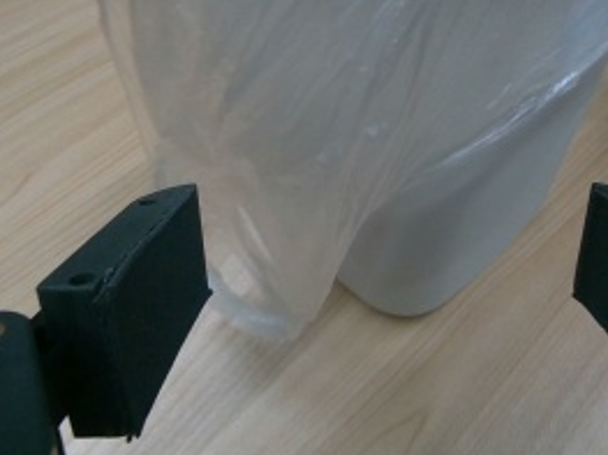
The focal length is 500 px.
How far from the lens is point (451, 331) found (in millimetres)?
194

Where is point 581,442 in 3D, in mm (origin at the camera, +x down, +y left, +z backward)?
(73, -94, -164)

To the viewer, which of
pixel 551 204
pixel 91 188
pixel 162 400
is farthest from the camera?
pixel 91 188

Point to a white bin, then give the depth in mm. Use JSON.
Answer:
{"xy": [463, 234], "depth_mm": 169}

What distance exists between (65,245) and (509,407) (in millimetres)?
207

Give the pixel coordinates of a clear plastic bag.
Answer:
(347,81)

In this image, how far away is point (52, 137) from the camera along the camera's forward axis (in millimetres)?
297

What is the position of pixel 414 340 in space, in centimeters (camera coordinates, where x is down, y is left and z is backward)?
(4.4, -4.4, -19.4)

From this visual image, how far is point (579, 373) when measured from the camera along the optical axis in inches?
6.97

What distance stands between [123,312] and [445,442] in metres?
0.137

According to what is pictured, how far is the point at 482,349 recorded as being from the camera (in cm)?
18.8

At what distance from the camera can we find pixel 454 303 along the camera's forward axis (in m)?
0.200

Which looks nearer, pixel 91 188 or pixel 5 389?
pixel 5 389

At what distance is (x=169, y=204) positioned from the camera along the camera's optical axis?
0.097 metres

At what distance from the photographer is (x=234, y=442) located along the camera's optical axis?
0.184 m

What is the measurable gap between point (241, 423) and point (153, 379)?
114 mm

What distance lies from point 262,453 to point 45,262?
138 mm

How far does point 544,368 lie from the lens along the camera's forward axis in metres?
0.180

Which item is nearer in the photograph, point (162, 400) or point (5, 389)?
point (5, 389)
